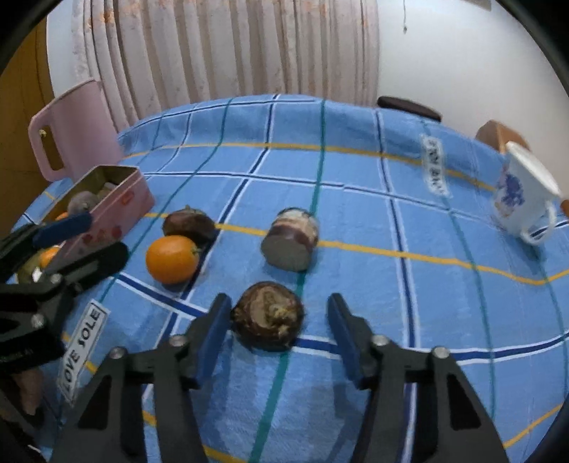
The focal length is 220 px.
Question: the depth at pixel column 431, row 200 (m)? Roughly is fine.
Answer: Roughly 0.20m

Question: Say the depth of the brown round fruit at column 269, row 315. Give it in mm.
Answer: Roughly 109mm

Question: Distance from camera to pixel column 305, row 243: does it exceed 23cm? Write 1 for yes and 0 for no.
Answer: 0

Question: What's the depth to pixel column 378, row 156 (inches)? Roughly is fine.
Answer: Roughly 10in

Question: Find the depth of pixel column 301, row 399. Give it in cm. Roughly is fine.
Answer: Roughly 9cm

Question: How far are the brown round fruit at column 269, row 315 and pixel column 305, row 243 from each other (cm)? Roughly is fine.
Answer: Roughly 5cm

